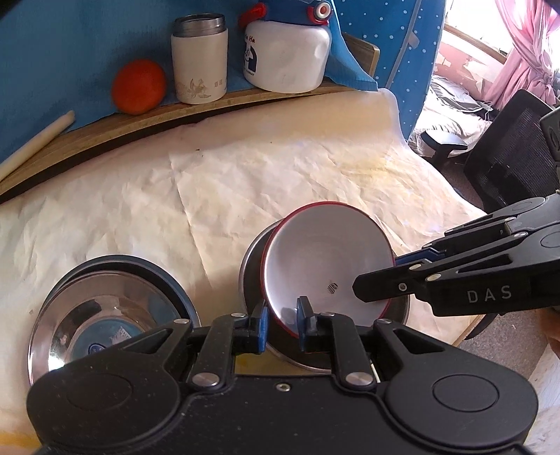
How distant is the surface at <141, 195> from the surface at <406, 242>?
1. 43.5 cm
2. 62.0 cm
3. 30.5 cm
3

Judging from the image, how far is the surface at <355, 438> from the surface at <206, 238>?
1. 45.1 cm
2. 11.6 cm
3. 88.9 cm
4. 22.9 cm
4

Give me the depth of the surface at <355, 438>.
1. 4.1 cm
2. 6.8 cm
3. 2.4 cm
1

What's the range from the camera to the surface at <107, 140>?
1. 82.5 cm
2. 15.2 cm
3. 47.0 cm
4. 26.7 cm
4

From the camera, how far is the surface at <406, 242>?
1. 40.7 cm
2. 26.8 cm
2

